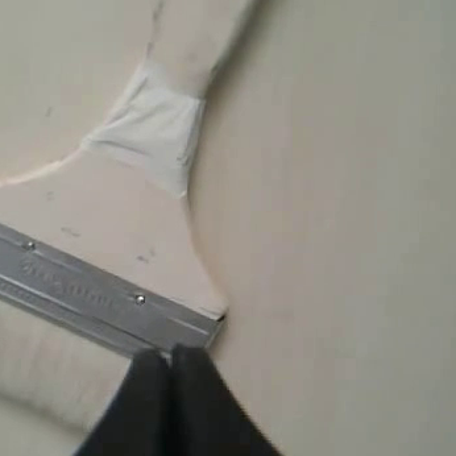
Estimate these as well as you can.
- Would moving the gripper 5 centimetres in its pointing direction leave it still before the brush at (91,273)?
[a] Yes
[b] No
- [a]
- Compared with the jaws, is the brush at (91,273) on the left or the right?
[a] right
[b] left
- [b]
